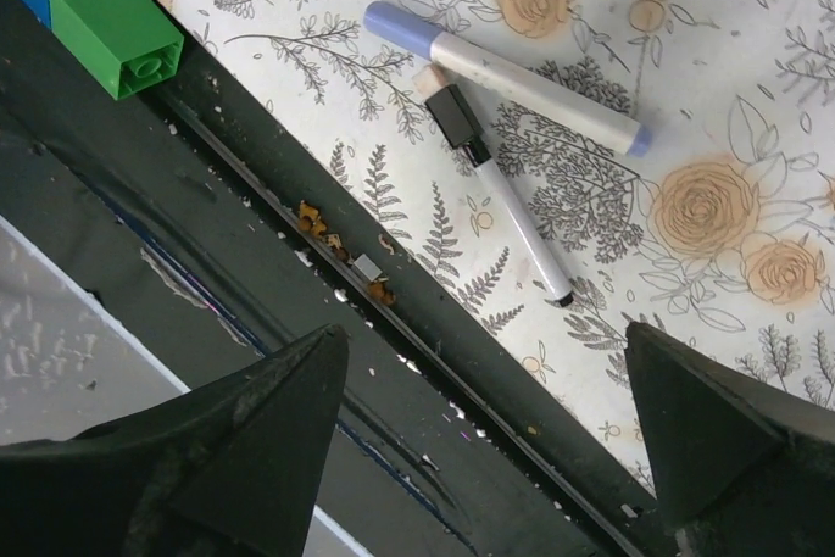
**Question:** How far in the gripper's pointing direction does the marker @ 527,88 lie beyond the fingertips (m)? Format: JSON
**Answer:** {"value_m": 0.102}

**Question:** Compared with the jaws, is the marker @ 527,88 on the left or the right? Format: JSON
**Answer:** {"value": "right"}

